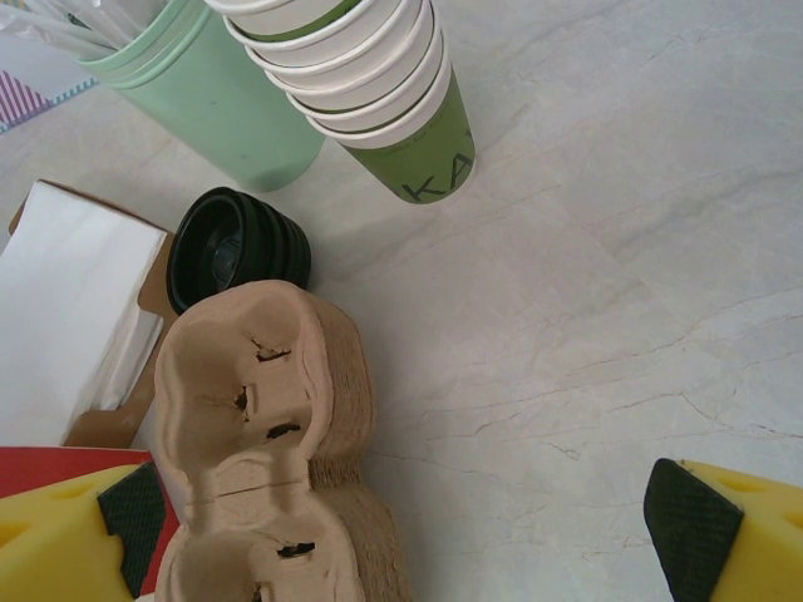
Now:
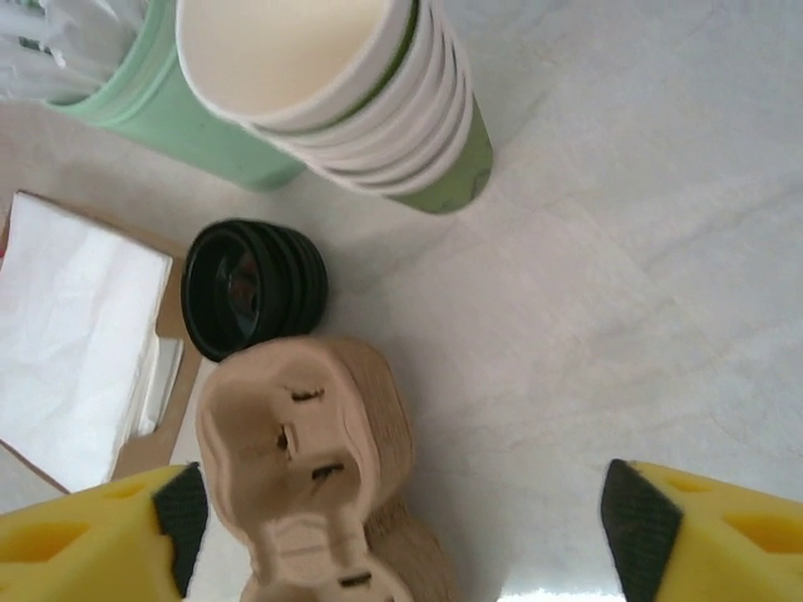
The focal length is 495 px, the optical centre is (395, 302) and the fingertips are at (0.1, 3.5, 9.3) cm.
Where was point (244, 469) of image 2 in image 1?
[196, 415]
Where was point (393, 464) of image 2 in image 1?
[349, 414]
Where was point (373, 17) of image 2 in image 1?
out of view
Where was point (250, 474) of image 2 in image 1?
[202, 422]
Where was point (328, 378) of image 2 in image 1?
[293, 317]
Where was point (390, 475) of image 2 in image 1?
[345, 425]
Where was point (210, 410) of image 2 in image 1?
[173, 351]
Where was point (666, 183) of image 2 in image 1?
[633, 178]
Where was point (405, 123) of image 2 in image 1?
[382, 47]
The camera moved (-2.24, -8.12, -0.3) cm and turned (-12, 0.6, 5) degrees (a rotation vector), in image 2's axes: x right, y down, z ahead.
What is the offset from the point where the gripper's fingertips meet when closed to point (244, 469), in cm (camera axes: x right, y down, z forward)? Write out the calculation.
In image 1: (196, 415)
Lens distortion: small
Without the rotation = (196, 415) rotated by (12, -0.6, -5) degrees = (202, 326)
Shift in y = 326 − 469 = -143 px
Pixels from centre = 326 − 302 = 24 px
Depth = (focal length × move down − pixels from centre × move ahead) / shift = (495 × (-8.12) − 24 × (-0.3)) / (-143) = (-4019.4 − (-7.2)) / (-143) = -4012.2 / (-143) = 28.1 cm
Right of the camera = (x − centre x) × depth / focal length = (244 − 395) × 28.1 / 495 = -8.6 cm
Down from the camera = (y − centre y) × depth / focal length = (469 − 302) × 28.1 / 495 = 9.5 cm
Offset = (right, down, depth) − fingertips = (-8.6, 9.5, 28.1) − (0.1, 3.5, 9.3) = (-8.7, 6.0, 18.8) cm
Between the fingers? no
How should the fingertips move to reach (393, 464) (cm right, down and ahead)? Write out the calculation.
In image 1: (349, 414)
Lens distortion: small
Without the rotation = (349, 414) rotated by (12, -0.6, -5) degrees = (350, 312)
Shift in y = 312 − 464 = -152 px
Pixels from centre = 312 − 302 = 10 px
Depth = (focal length × move down − pixels from centre × move ahead) / shift = (495 × (-8.12) − 10 × (-0.3)) / (-152) = (-4019.4 − (-3)) / (-152) = -4016.4 / (-152) = 26.4 cm
Right of the camera = (x − centre x) × depth / focal length = (393 − 395) × 26.4 / 495 = -0.1 cm
Down from the camera = (y − centre y) × depth / focal length = (464 − 302) × 26.4 / 495 = 8.6 cm
Offset = (right, down, depth) − fingertips = (-0.1, 8.6, 26.4) − (0.1, 3.5, 9.3) = (-0.2, 5.1, 17.1) cm
Between the fingers? no
